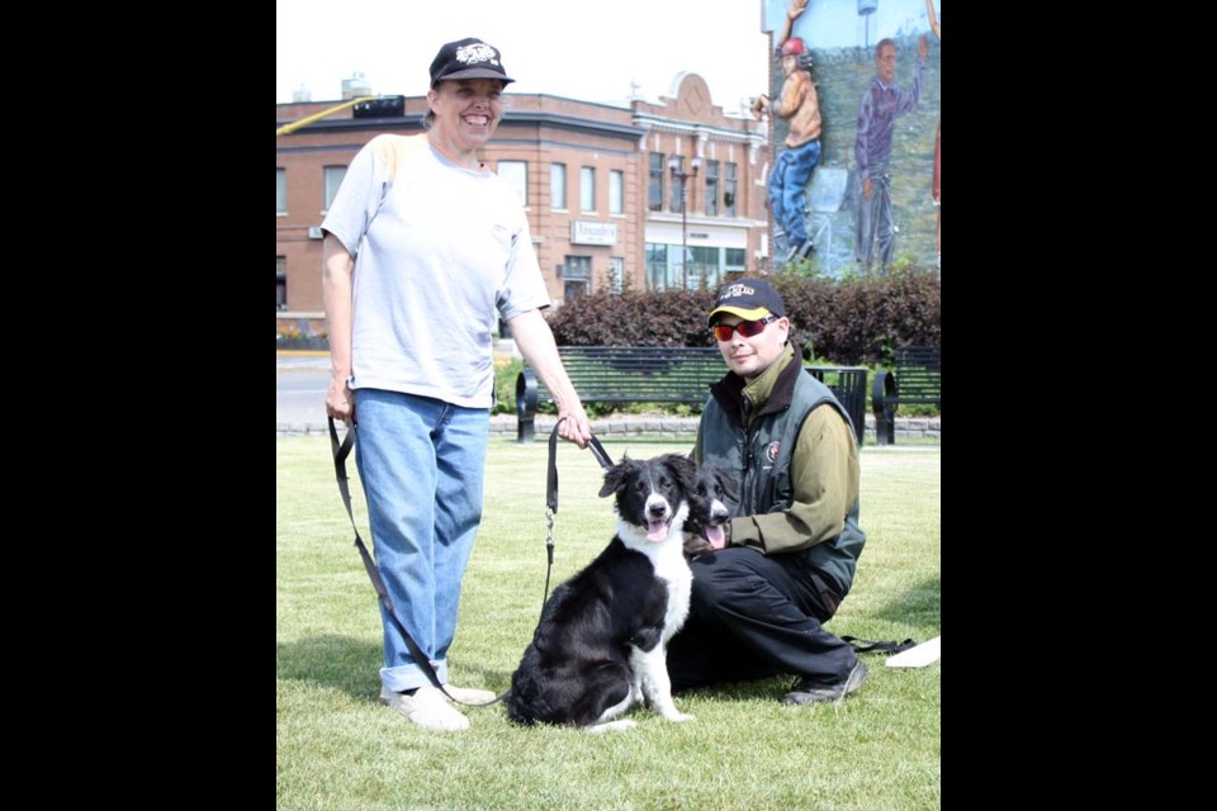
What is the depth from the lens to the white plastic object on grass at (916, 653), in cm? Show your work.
Edge pixels: (886, 666), (940, 644)
Real size parallel to the image plane ~ 26.0 cm
Size in pixels = sqrt((940 - 886)**2 + (666 - 644)**2) = 58 px
Focal length ~ 1370 px
Distance from the camera = focal length * real size / size in pixels = 1370 * 26.0 / 58 = 614.1 cm
